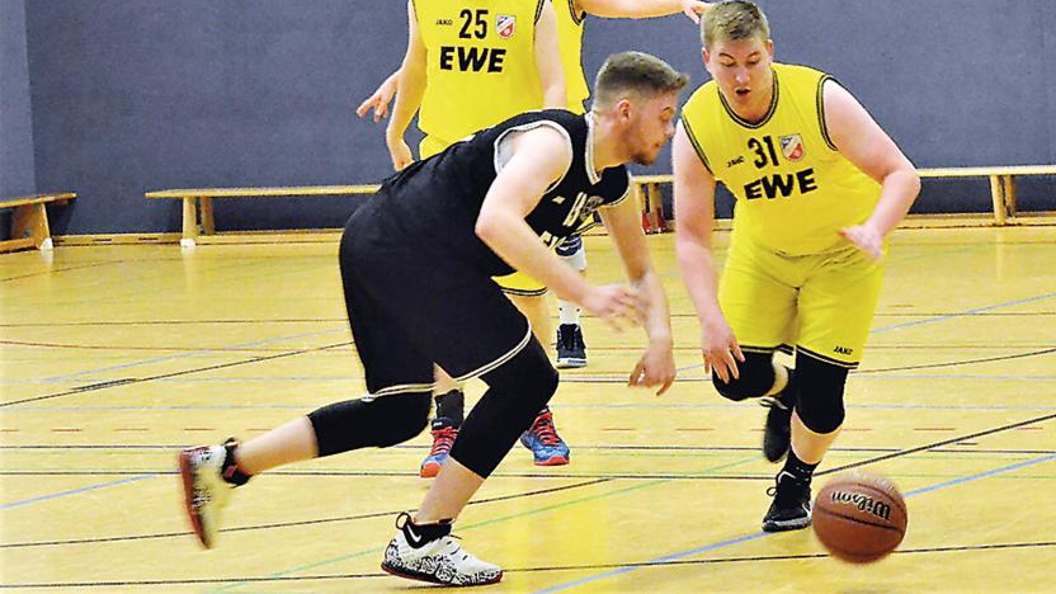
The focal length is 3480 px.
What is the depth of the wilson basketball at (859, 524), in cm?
875.8
